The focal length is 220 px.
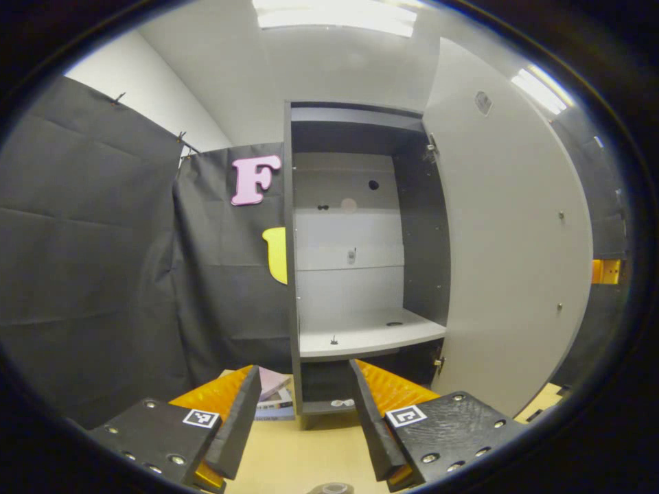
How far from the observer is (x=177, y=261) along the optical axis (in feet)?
3.020

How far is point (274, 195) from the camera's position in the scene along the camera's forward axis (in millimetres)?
1125

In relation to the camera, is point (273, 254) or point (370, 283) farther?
point (273, 254)

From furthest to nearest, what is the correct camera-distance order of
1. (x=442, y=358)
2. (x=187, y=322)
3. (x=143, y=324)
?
1. (x=187, y=322)
2. (x=143, y=324)
3. (x=442, y=358)

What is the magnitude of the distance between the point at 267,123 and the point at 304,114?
268.4 centimetres

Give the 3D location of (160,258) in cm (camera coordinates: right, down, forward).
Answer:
(-82.0, 6.2, 84.1)

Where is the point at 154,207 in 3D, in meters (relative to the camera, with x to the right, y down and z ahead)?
(-0.871, -0.236, 0.837)

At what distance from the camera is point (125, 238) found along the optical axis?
2.115ft

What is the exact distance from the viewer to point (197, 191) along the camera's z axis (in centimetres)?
104.8

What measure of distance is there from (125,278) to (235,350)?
66.1 cm

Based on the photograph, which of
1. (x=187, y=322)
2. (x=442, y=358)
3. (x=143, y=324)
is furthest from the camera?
(x=187, y=322)

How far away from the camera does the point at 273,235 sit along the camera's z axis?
3.469 feet

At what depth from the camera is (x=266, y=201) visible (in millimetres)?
1108

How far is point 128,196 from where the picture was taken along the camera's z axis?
65.8 centimetres

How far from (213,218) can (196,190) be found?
24.5 cm

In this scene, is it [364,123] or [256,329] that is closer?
[364,123]

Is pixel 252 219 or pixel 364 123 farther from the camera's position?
pixel 252 219

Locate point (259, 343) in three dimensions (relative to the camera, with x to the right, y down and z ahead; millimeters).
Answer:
(-320, 530, 924)

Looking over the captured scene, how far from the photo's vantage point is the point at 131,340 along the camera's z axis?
566mm

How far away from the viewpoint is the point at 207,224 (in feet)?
3.308

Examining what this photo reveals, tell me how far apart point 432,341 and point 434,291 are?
165 mm

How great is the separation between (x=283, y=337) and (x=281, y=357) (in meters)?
0.121

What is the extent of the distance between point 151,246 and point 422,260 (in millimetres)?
1149
